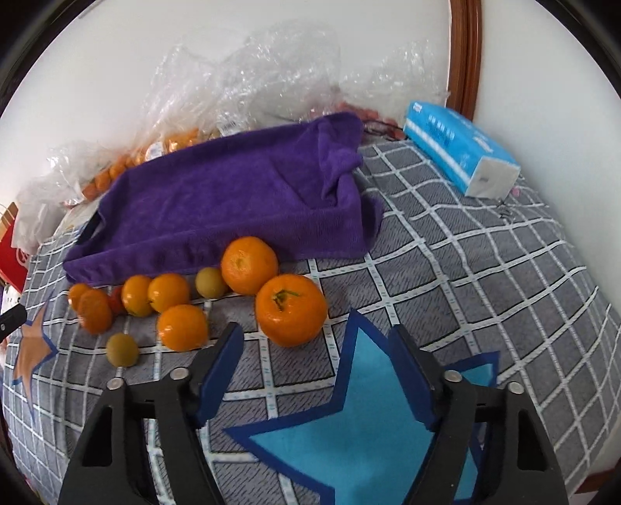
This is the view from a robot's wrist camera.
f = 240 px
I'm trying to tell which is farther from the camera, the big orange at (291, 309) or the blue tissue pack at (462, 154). The blue tissue pack.
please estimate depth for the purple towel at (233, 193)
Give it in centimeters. 24.1 centimeters.
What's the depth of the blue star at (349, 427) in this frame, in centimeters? 10.4 centimeters.
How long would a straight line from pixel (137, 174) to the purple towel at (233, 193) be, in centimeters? 20.0 centimeters.
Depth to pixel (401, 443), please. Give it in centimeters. 9.5 centimeters.
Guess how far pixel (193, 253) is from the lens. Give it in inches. 6.5 inches.
